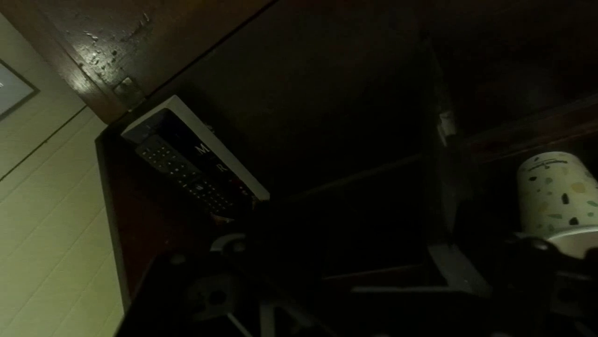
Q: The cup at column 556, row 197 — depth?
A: 31.1 centimetres
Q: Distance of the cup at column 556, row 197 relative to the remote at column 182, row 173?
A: 40.9 centimetres
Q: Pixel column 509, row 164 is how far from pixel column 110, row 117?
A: 51.5 centimetres
